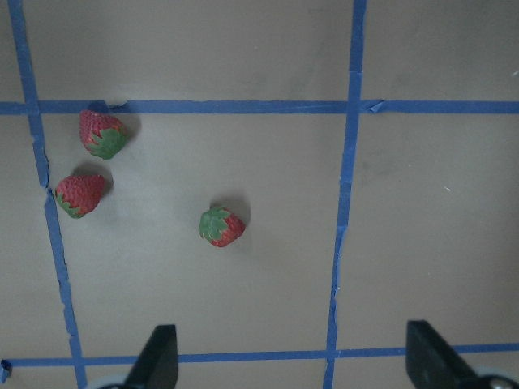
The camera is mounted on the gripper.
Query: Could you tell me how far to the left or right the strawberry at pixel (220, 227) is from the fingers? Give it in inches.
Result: left 1.7 in
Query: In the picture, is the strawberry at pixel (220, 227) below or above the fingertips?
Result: above
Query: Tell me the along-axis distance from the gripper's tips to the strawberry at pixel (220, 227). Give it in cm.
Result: 12.8 cm
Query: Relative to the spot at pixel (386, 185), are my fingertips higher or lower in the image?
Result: lower
